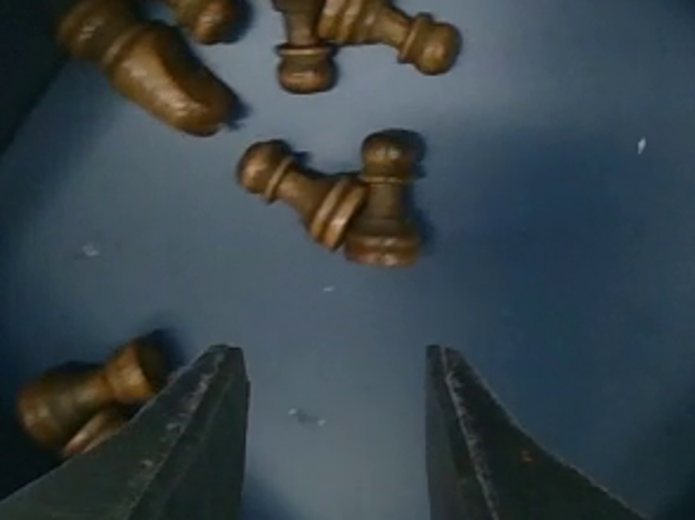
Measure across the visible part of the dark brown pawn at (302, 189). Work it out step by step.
Physical size: about 2.6 cm
Edge pixels: (245, 155), (351, 218)
Size in the image = sqrt((351 - 245)^2 + (218 - 155)^2) = 123 px
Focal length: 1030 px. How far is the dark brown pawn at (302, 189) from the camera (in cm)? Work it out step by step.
Depth = focal length * physical size / size in the image = 1030 * 2.6 / 123 = 21.8 cm
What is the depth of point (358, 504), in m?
0.240
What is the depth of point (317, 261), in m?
0.231
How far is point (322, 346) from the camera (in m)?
0.234
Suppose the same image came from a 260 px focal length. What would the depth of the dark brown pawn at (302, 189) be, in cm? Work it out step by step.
Depth = focal length * physical size / size in the image = 260 * 2.6 / 123 = 5.5 cm
